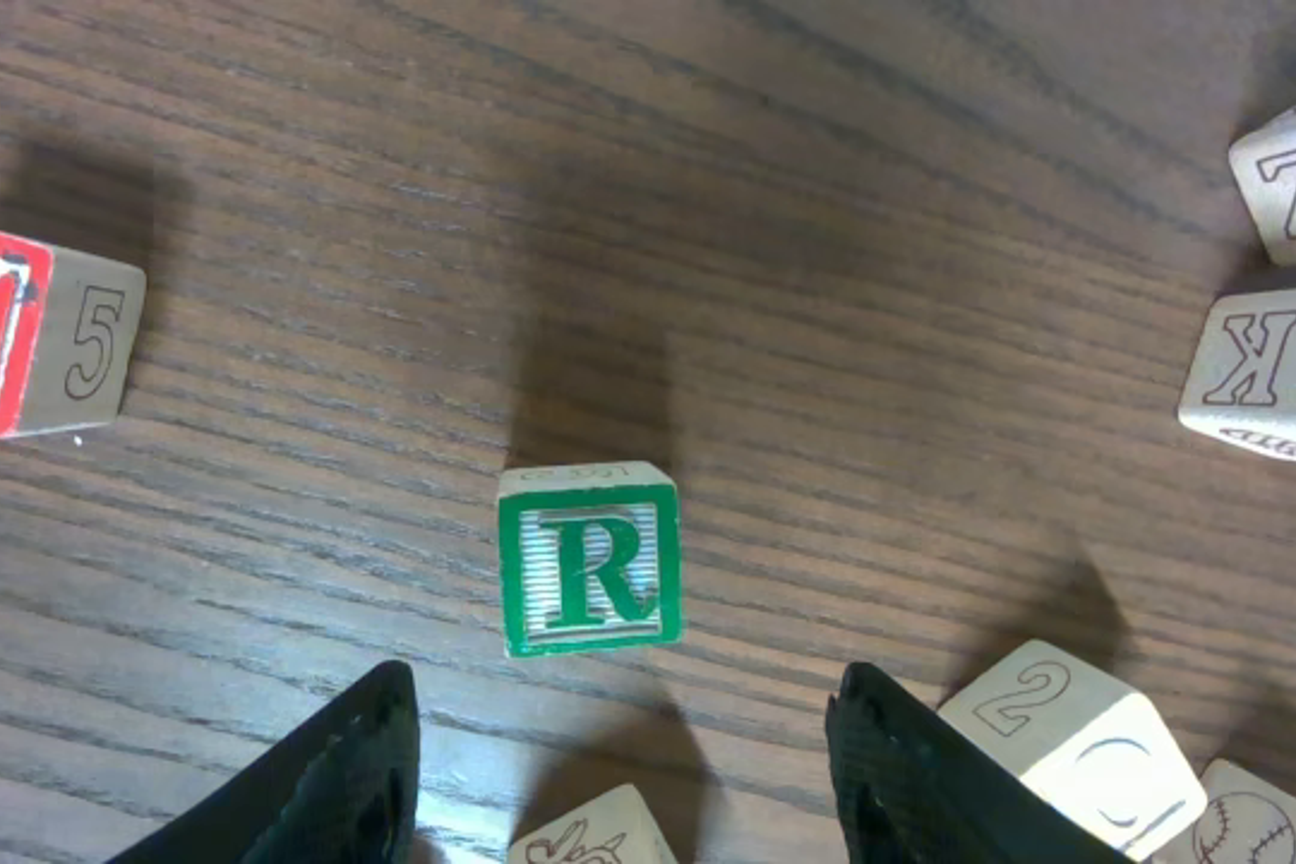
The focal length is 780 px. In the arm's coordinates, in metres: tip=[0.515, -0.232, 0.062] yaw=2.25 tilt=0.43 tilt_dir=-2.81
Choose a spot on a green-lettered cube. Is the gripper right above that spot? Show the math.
Green-lettered cube: at (1282, 385)
Spot straight below the gripper: (582, 627)
Gap right in the image ≈ 0.137 m
Gap up in the image ≈ 0.042 m
Image right, in the arm's axes = (cos(yaw), sin(yaw)) = (cos(2.25), sin(2.25)) = (-0.628, 0.778)
Image up, in the arm's axes = (-sin(yaw), cos(yaw)) = (-0.778, -0.628)
Move = gap right × image right + gap up × image up = 0.137 × (-0.628, 0.778) + 0.042 × (-0.778, -0.628) = (-0.119, 0.080) m
Target = tip + move = (0.515, -0.232) + (-0.119, 0.080) = (0.396, -0.152) m
Length of the move = √((-0.119)² + 0.080²) = 0.143 m
Lined up (within 0.02 m)? 0.143 ≥ 0.02, so no
